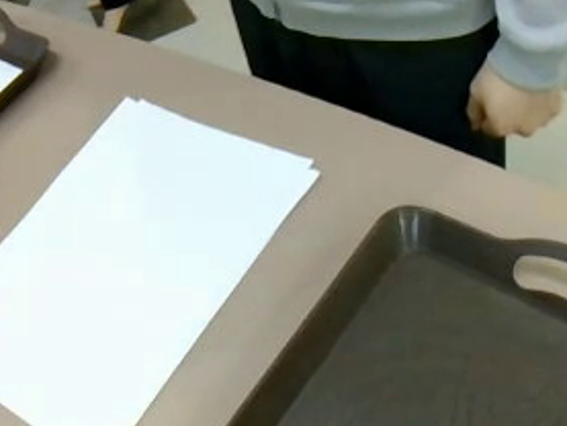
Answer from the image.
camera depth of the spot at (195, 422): 48.9 cm
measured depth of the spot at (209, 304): 54.6 cm
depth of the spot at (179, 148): 65.4 cm
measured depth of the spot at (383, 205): 57.8 cm
